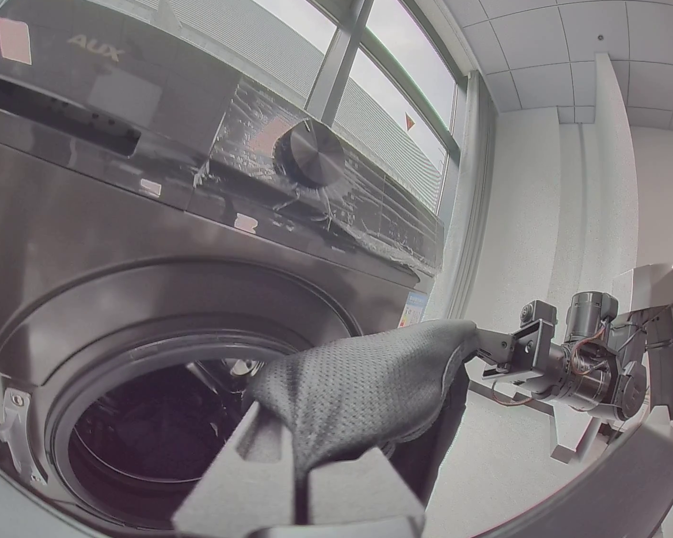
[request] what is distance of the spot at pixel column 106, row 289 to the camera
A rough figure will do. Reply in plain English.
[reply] It's about 12 cm away.
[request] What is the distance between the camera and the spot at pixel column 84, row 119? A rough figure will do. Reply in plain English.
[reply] Its depth is about 8 cm.
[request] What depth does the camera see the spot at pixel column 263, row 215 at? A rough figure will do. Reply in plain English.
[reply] 18 cm.
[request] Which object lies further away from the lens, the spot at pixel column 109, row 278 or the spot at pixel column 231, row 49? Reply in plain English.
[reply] The spot at pixel column 231, row 49 is further.
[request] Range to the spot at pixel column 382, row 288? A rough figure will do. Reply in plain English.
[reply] I'd estimate 31 cm.
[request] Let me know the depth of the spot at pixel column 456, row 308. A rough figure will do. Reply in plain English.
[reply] I'd estimate 199 cm.
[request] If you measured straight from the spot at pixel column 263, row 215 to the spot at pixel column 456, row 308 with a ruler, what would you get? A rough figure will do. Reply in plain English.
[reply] About 212 cm apart.
